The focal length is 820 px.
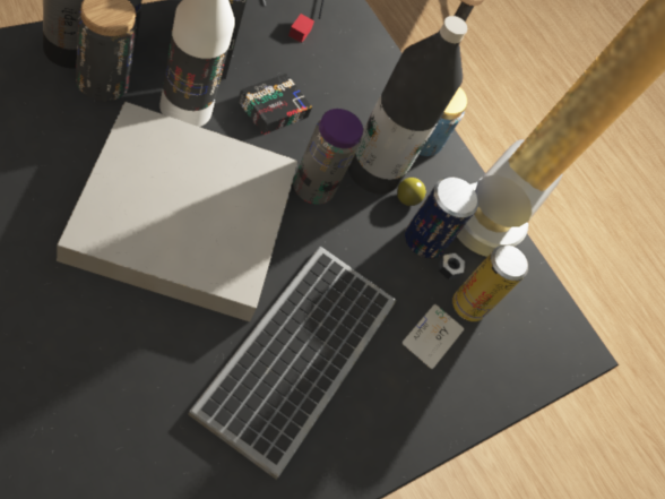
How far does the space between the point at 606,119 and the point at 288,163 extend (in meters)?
0.433

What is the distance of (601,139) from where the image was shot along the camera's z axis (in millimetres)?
2794

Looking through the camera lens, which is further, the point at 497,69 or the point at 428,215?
the point at 497,69

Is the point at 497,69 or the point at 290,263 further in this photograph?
the point at 497,69

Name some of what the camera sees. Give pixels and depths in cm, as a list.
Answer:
- jar [105, 45]: 108.1 cm
- keyboard [293, 362]: 104.5 cm
- block [301, 28]: 134.0 cm
- box [274, 103]: 123.5 cm

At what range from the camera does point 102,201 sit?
1.052 meters

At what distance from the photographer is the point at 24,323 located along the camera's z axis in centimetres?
98.7

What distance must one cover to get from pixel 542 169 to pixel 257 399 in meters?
0.477

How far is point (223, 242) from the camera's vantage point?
1.072 metres

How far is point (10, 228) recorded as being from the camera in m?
1.043

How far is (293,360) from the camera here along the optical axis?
41.21 inches

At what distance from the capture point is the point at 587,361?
1193 millimetres

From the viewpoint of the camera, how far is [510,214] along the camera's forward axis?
115.1cm

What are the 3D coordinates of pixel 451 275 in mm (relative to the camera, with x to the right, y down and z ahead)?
(172, 37, 1185)

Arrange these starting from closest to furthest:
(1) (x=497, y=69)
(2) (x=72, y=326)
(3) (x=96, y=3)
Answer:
(2) (x=72, y=326)
(3) (x=96, y=3)
(1) (x=497, y=69)

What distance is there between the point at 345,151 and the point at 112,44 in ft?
1.110

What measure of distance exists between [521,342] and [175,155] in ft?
1.816

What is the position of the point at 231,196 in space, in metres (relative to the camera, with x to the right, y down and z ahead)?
(-0.137, -0.072, 1.112)
